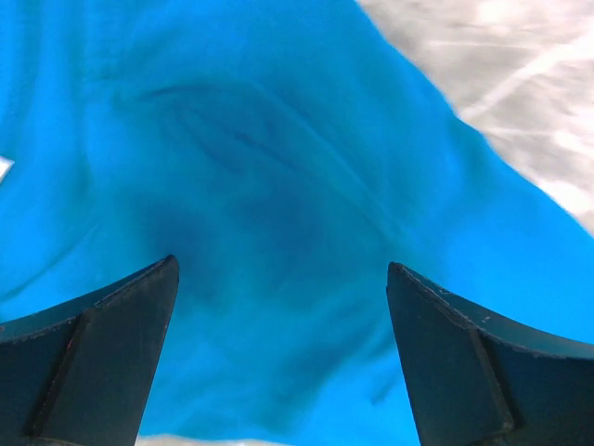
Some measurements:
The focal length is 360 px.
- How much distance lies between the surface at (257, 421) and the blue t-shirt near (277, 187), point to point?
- 16.5 centimetres
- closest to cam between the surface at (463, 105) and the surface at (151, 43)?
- the surface at (151, 43)
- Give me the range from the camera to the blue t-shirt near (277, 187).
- 15.6 centimetres
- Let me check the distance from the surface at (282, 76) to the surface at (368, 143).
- 4.6 centimetres
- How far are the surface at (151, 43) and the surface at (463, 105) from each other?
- 12.5 centimetres
